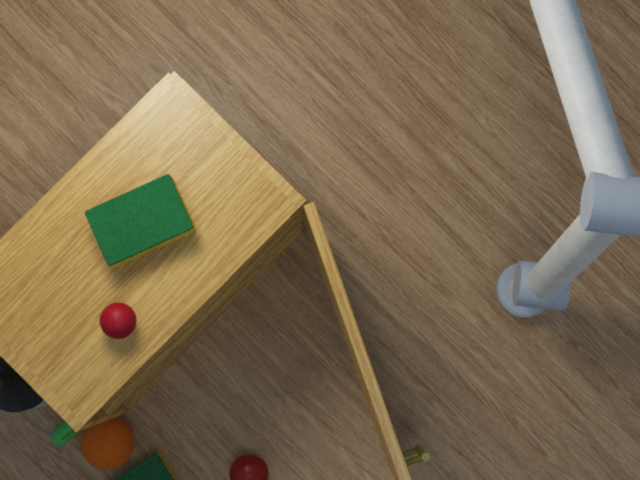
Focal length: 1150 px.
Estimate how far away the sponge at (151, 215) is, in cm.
133.4
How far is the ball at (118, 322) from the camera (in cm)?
134.2
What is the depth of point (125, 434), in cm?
162.4
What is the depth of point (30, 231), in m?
1.381
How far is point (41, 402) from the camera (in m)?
1.535
